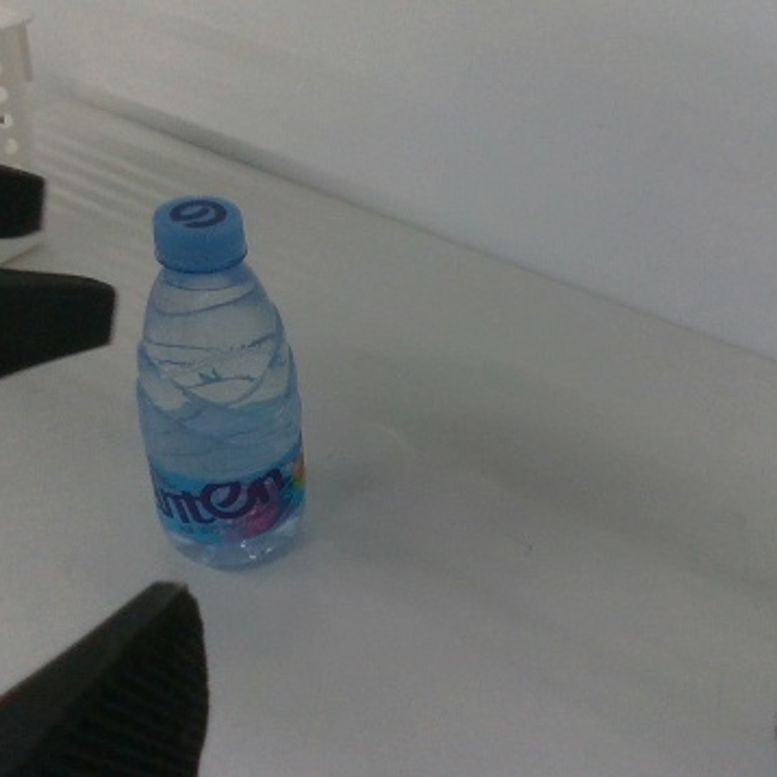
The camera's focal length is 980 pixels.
How far do I shift left or right to line up with the bottle?
A: 10 centimetres to the left B: 10 centimetres to the right
A
Quick check: fingertips to the bottle, along the approach axis, how far?
A: 78 centimetres B: 25 centimetres C: 44 centimetres D: 138 centimetres
B
